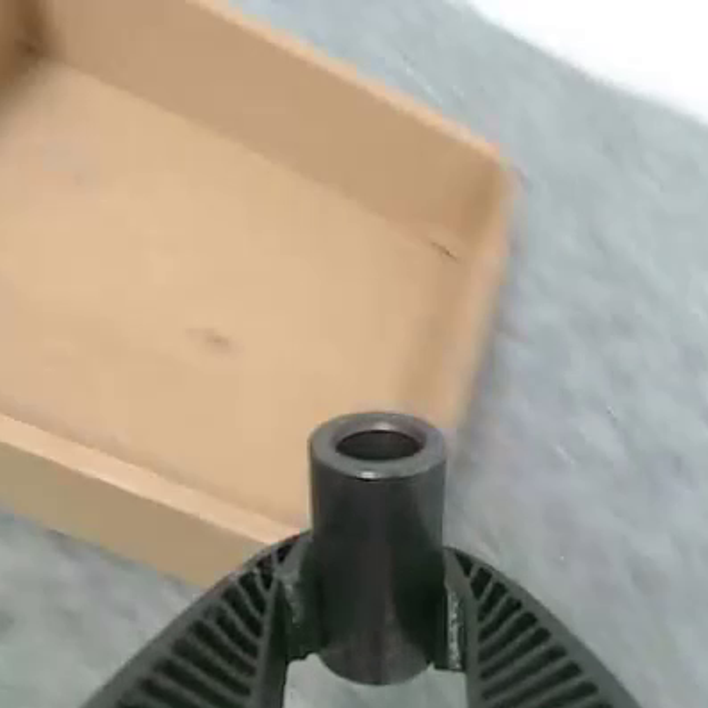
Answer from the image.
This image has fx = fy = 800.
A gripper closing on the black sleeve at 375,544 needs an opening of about two centimetres.
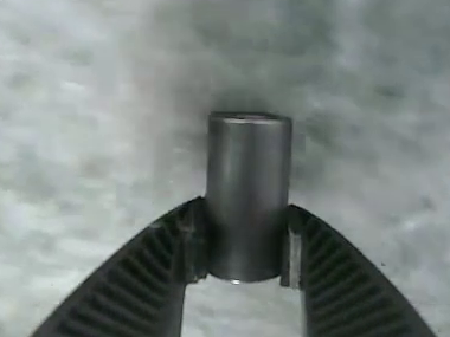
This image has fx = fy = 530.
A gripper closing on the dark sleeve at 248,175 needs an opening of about two centimetres.
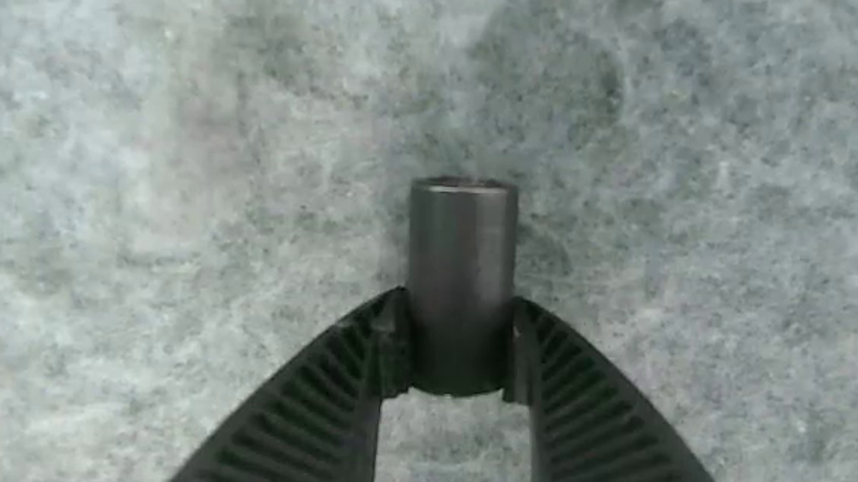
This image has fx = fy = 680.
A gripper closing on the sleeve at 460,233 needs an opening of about two centimetres.
